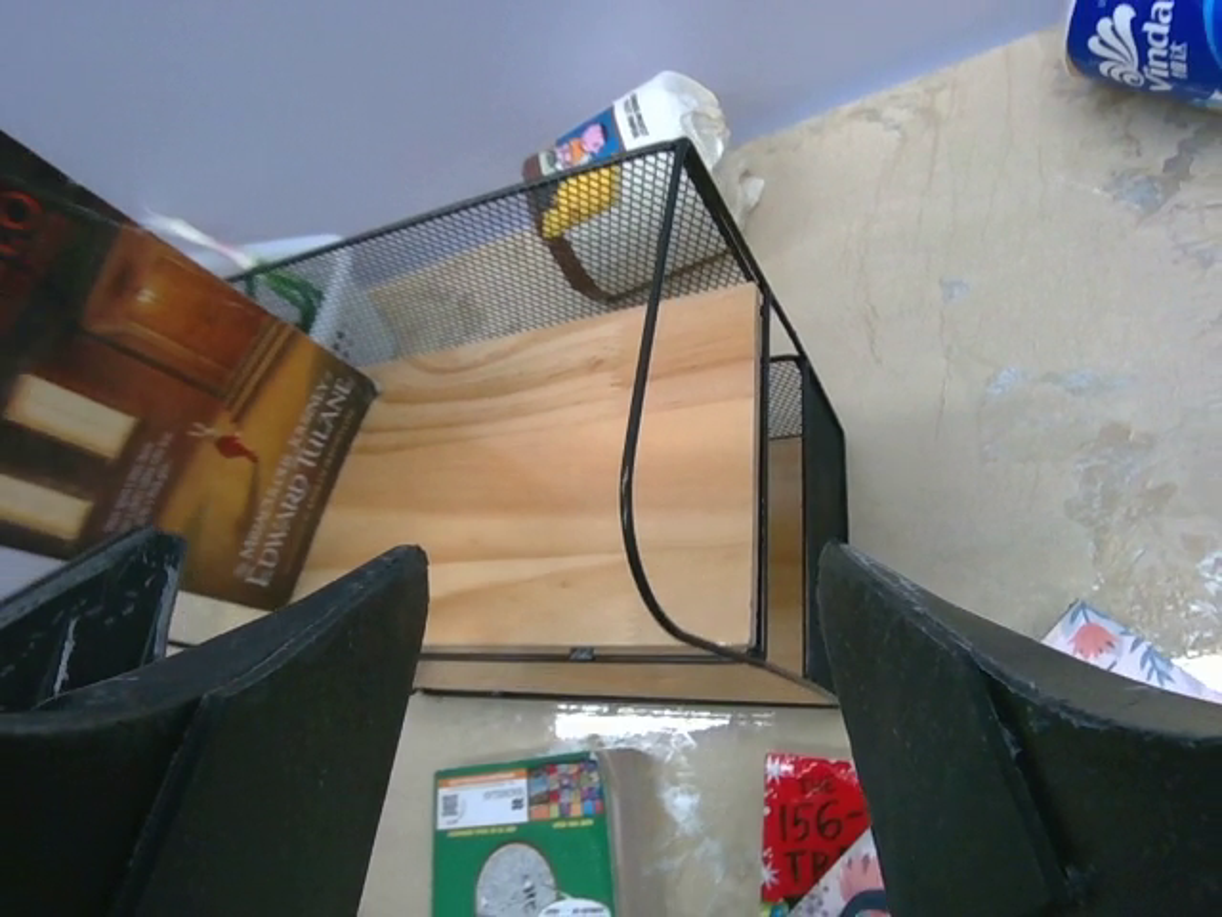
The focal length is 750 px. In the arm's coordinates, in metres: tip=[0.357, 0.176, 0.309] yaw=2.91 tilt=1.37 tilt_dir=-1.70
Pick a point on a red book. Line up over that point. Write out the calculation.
Red book: at (816, 816)
Going straight down, the gripper lands at: (891, 737)
Gap right in the image ≈ -0.037 m
Gap up in the image ≈ -0.038 m
Image right, in the arm's axes = (cos(yaw), sin(yaw)) = (cos(2.91), sin(2.91)) = (-0.973, 0.230)
Image up, in the arm's axes = (-sin(yaw), cos(yaw)) = (-0.230, -0.973)
Move = gap right * image right + gap up * image up = -0.037 * (-0.973, 0.230) + (-0.038) * (-0.230, -0.973) = (0.045, 0.028) m
New position = tip + move = (0.357, 0.176) + (0.045, 0.028) = (0.402, 0.204) m
Distance to move = sqrt(0.045^2 + 0.028^2) = 0.053 m
Already lined up (within 0.02 m)? 0.053 >= 0.02, so no
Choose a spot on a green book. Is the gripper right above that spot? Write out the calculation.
Green book: at (531, 835)
Going straight down, the gripper lands at: (891, 737)
Gap right in the image ≈ -0.197 m
Gap up in the image ≈ -0.044 m
Image right, in the arm's axes = (cos(yaw), sin(yaw)) = (cos(2.91), sin(2.91)) = (-0.973, 0.230)
Image up, in the arm's axes = (-sin(yaw), cos(yaw)) = (-0.230, -0.973)
Move = gap right * image right + gap up * image up = -0.197 * (-0.973, 0.230) + (-0.044) * (-0.230, -0.973) = (0.202, -0.002) m
New position = tip + move = (0.357, 0.176) + (0.202, -0.002) = (0.559, 0.174) m
Distance to move = sqrt(0.202^2 + (-0.002)^2) = 0.202 m
Lined up (within 0.02 m)? 0.202 >= 0.02, so no
